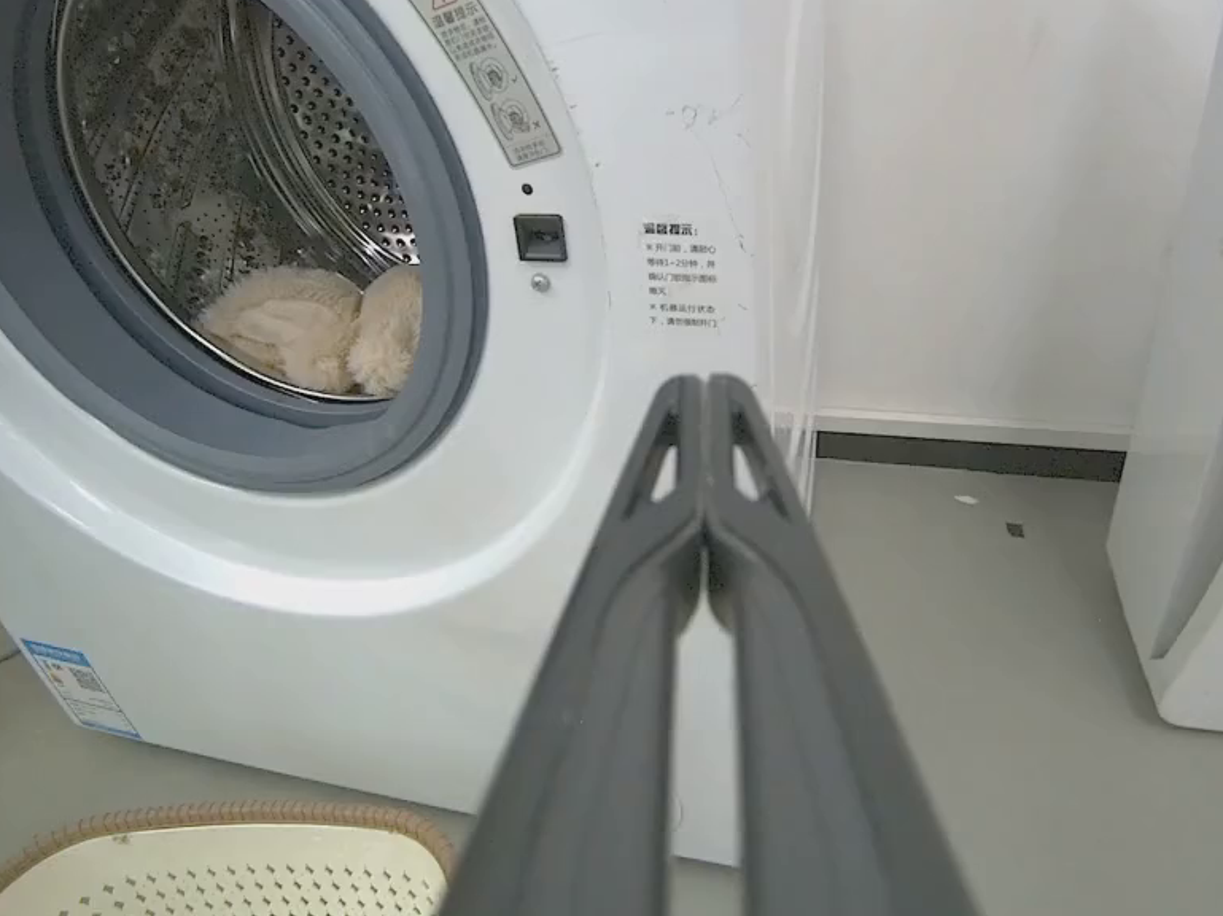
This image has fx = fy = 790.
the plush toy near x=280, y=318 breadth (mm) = 81
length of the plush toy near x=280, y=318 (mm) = 122
